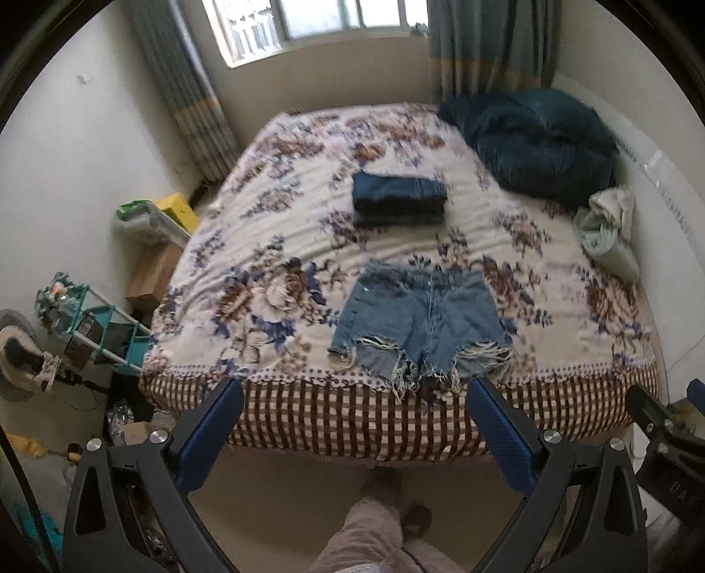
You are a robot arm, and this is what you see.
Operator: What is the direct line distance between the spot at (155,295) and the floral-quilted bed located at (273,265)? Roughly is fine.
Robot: 1.0 m or so.
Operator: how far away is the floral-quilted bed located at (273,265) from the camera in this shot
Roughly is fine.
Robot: I'd estimate 0.8 m.
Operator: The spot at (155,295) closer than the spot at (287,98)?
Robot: Yes
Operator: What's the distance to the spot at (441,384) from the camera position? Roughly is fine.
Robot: It's 0.6 m away.
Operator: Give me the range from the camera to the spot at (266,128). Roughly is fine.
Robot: Around 1.5 m.
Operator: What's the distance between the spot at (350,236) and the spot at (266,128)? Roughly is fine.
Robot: roughly 1.2 m
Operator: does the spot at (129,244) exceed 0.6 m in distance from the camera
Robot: Yes
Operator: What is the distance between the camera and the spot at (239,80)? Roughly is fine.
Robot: About 1.4 m.
